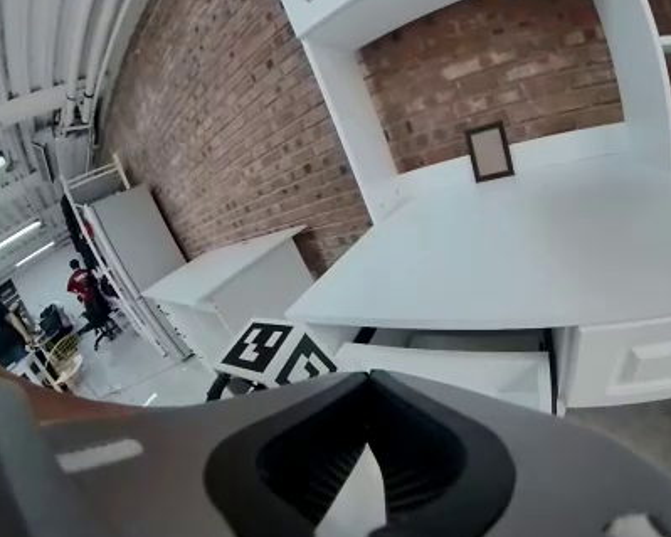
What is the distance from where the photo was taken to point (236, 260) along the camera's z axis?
3.627 ft

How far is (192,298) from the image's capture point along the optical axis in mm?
832

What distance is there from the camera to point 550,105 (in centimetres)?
46.0

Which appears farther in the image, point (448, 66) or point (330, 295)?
point (448, 66)

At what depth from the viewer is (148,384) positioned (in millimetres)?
1956

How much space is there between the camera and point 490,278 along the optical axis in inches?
10.69

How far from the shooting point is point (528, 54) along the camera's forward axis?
0.418 m

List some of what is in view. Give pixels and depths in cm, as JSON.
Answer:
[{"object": "brick wall", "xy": [532, 58], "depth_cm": 41.8}]

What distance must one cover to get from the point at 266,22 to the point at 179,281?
1272mm

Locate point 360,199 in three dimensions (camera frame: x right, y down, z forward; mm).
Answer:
(98, -274, 975)

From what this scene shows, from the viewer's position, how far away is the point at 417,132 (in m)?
0.712

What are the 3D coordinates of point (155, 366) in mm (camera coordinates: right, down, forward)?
(-1768, 975, 2203)

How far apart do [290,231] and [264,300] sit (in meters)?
0.358

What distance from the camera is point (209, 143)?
4.149ft

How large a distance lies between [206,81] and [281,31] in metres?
0.555

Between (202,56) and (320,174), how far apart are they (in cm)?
91.2

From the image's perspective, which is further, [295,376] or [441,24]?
[441,24]

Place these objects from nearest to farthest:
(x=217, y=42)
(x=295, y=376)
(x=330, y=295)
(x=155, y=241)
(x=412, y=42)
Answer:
(x=295, y=376) < (x=330, y=295) < (x=412, y=42) < (x=217, y=42) < (x=155, y=241)
